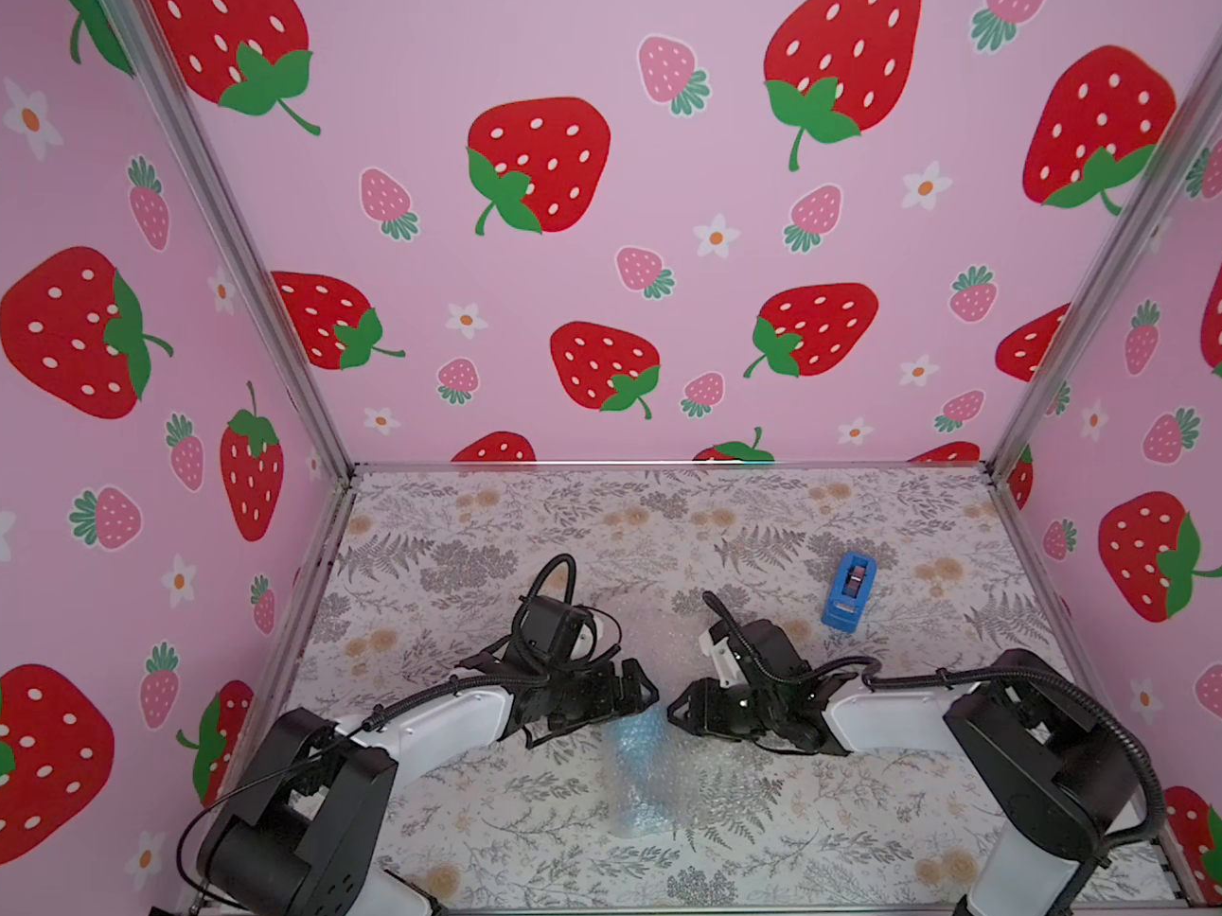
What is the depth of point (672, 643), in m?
0.994
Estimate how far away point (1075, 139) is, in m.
0.864
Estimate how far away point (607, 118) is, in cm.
84.5
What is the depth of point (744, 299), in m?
1.029
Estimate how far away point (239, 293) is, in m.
0.963
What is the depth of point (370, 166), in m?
0.884
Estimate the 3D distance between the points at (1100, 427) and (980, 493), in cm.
22.5
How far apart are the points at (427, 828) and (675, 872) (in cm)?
30.8
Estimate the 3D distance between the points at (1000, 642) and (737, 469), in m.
0.505
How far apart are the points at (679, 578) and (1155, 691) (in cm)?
65.6
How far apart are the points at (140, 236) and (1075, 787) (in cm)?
104.7
